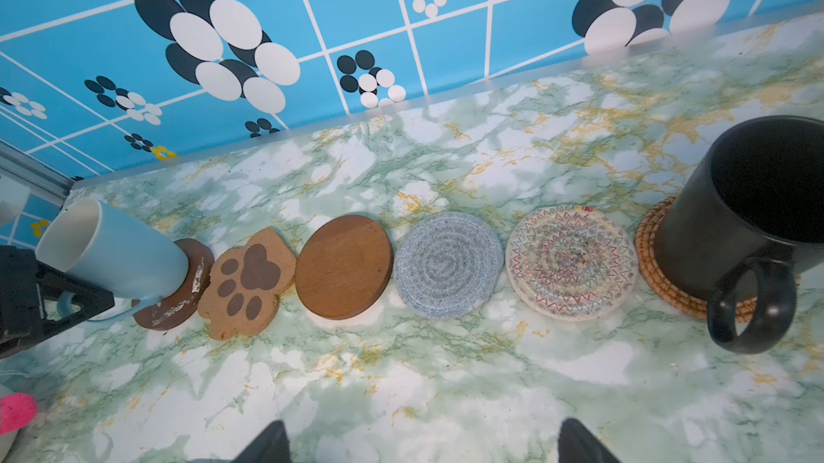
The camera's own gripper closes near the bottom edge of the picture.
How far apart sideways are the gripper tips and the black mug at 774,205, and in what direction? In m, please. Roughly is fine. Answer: For the fingers to line up with the black mug at 774,205, the hand should shift 0.26 m right.
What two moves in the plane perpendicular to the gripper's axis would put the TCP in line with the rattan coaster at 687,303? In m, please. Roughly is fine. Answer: To line the gripper up with the rattan coaster at 687,303 in its own frame, it should move 0.21 m right and 0.06 m down.
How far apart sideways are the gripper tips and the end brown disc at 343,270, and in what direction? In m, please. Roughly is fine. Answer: For the fingers to line up with the end brown disc at 343,270, the hand should shift 0.08 m left.
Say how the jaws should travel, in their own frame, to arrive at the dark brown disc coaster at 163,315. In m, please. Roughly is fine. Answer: The fingertips will meet the dark brown disc coaster at 163,315 after a gripper-frame move of 0.30 m left, 0.16 m down and 0.26 m forward.
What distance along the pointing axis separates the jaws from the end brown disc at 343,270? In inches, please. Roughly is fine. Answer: In the pointing direction, the distance still to close between the jaws and the end brown disc at 343,270 is 10 in.
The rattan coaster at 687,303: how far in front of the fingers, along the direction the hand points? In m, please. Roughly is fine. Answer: Along where the gripper points, the separation between its tips and the rattan coaster at 687,303 is 0.15 m.
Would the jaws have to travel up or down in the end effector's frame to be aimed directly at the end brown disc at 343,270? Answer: To aim directly at the end brown disc at 343,270, the end effector must shift, in its own frame, down.
